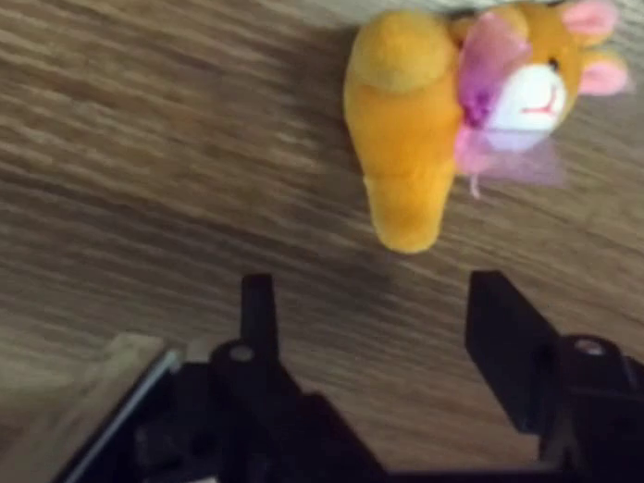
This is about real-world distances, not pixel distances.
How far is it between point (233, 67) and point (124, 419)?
0.11 meters

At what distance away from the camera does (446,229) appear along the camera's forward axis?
0.21 meters

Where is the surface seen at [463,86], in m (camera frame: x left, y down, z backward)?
(-0.036, -0.039, -0.176)

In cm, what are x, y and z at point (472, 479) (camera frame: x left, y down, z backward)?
(-2.1, 3.3, -9.6)

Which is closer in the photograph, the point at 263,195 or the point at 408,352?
the point at 263,195

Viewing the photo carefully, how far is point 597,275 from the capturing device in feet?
0.74

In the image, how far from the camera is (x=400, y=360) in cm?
22.0

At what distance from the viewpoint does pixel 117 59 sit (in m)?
0.17

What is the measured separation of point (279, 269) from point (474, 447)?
9.6 cm

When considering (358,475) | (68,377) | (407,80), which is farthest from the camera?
(68,377)

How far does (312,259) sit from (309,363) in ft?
0.11

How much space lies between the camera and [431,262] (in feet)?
0.69

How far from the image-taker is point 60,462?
3.59 inches

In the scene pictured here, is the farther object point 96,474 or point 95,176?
point 95,176

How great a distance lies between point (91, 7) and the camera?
0.17 meters

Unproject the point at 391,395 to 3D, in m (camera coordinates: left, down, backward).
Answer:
(-0.022, 0.050, -0.224)

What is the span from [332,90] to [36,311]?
10.5 cm

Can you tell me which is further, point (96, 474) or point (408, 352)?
point (408, 352)

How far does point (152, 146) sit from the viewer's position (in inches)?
7.21

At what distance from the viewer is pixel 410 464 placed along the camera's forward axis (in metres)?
0.23

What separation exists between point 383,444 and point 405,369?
0.093ft

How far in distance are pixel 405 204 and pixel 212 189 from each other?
0.177 ft

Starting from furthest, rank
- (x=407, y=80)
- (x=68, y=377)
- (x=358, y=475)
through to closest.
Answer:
(x=68, y=377)
(x=407, y=80)
(x=358, y=475)
